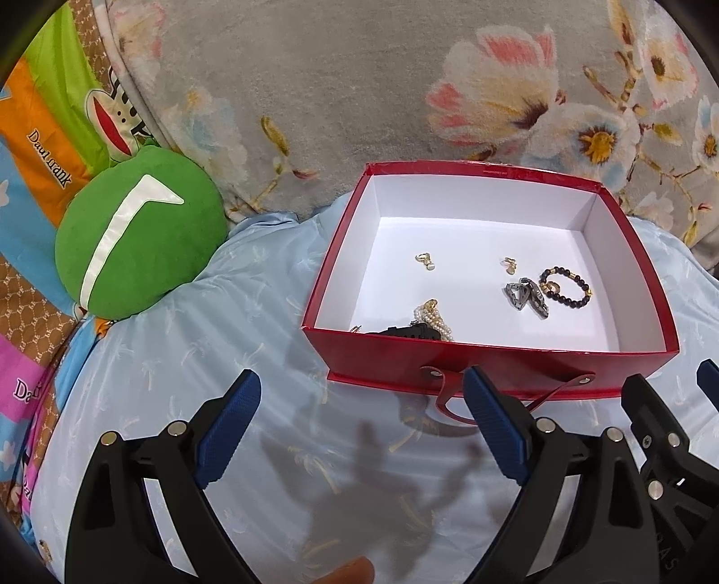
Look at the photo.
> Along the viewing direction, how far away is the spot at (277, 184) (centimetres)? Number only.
41.6
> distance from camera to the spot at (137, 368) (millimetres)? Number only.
280
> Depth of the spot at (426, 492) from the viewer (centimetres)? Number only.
16.3
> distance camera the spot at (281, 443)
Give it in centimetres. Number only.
20.2
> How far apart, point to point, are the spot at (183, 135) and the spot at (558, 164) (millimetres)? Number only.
606
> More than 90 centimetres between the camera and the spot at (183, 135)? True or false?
False
